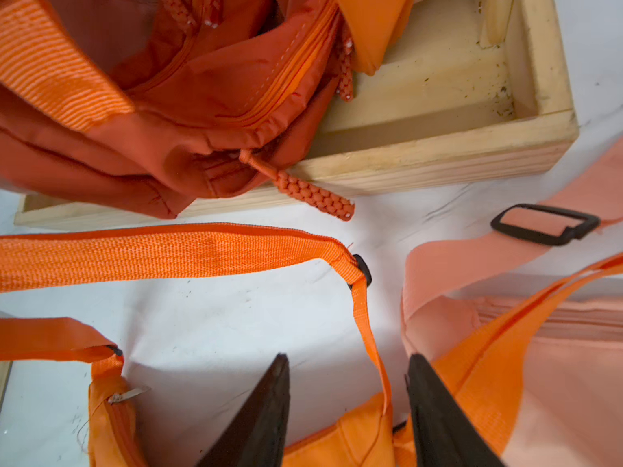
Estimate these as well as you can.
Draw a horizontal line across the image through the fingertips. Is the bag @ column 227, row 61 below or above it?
above
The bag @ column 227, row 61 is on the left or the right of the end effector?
left
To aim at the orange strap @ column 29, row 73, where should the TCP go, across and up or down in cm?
left 11.0 cm, up 8.7 cm
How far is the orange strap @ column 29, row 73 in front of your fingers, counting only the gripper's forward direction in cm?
roughly 4.0 cm
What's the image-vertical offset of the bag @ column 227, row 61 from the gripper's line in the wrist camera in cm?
up 9.3 cm
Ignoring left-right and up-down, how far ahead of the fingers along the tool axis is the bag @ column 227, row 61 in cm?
roughly 11.8 cm
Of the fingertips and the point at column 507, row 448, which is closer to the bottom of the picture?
the point at column 507, row 448
